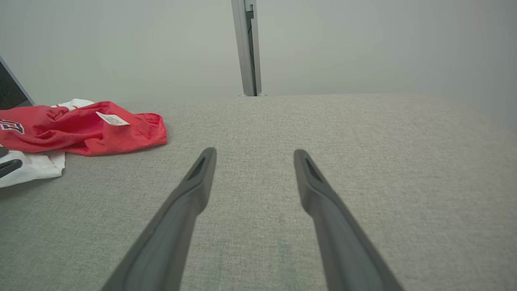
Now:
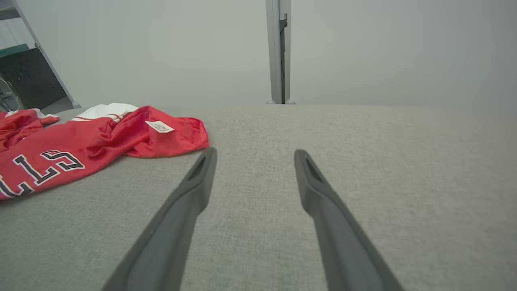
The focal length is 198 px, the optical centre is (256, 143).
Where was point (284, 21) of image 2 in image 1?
[250, 12]
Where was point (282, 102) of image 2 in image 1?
[254, 94]
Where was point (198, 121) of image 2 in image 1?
[158, 116]
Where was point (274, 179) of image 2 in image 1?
[231, 170]
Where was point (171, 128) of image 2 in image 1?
[125, 122]
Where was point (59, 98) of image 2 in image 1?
[19, 103]
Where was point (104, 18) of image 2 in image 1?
[59, 12]
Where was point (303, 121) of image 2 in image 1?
[267, 112]
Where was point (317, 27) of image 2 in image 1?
[283, 18]
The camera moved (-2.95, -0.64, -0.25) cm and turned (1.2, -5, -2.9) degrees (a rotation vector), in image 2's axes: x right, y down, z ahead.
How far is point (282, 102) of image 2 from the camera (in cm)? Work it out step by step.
Match in image 1: (254, 94)
Lens distortion: small
With the camera's turn undone = (254, 94) rotated by (-1.2, 5, 2.9) degrees = (274, 99)
Shift in x = 274 - 282 = -8 px, too small to triangulate
Depth ≈ 70.7 cm
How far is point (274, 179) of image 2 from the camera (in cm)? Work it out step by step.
Match in image 1: (231, 170)
Lens distortion: small
With the camera's turn undone = (231, 170) rotated by (-1.2, 5, 2.9) degrees = (247, 173)
Shift in x = 247 - 274 = -27 px
Pixels from centre = 247 - 256 = -9 px
Depth = (focal length × move right - pixels from centre × move ahead) / shift = (198 × (-2.95) - (-9) × (-0.25)) / (-27) = (-584.1 - 2.25) / (-27) = -586.35 / (-27) = 21.7 cm
